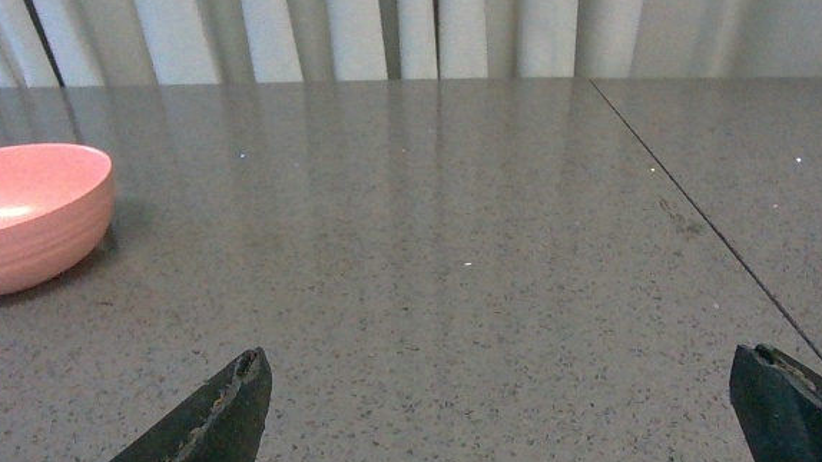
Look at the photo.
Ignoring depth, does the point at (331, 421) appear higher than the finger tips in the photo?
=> No.
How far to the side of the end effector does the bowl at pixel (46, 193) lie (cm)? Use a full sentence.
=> Lining my fingers up with the bowl takes a sideways move of 27.8cm to the left.
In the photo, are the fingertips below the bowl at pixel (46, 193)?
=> Yes.
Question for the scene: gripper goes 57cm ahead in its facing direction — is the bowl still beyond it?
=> No.
